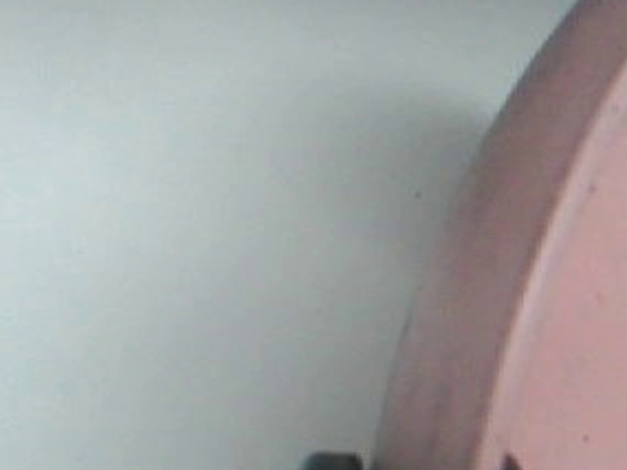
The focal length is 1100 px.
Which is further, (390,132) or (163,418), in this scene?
(390,132)

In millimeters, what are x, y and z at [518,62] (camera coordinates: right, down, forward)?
(55, -46, 292)

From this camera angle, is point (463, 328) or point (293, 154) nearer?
point (463, 328)

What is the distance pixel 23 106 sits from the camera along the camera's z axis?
0.209 meters

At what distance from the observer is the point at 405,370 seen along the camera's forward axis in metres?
0.112

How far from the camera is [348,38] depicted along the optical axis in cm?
25.6

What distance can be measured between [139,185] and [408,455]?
130 millimetres

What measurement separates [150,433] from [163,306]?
0.026 m

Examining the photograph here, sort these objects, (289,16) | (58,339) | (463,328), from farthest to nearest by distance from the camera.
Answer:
(289,16) → (58,339) → (463,328)

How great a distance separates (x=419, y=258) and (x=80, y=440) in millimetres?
95

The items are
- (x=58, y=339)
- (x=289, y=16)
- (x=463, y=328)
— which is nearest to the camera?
(x=463, y=328)

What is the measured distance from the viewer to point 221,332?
234 millimetres

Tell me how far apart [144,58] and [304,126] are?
41 mm

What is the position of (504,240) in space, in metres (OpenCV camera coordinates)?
(0.018, 0.001, 0.104)

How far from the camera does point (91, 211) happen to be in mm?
217

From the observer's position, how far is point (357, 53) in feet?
0.845

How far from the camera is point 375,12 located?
261 millimetres

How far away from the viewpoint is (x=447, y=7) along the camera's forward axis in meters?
0.276

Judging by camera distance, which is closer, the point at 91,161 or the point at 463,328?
the point at 463,328

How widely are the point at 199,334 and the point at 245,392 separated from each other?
0.057ft

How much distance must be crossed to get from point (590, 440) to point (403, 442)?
50 mm

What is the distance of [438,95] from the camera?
0.273 meters

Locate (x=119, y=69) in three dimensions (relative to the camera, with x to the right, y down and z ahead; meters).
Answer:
(-0.038, -0.033, 0.221)
